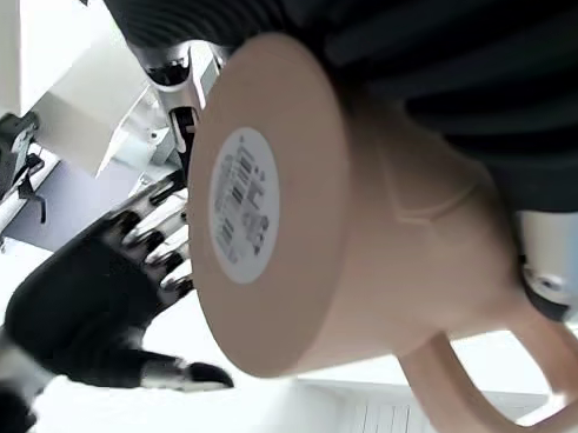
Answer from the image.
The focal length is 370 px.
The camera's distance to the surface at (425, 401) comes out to ten centimetres.
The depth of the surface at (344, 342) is eight centimetres.
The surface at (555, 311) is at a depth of ten centimetres.
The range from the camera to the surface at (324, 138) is seven centimetres.
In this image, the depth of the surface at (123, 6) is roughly ten centimetres.
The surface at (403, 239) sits eight centimetres from the camera.
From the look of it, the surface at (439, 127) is seven centimetres from the camera.
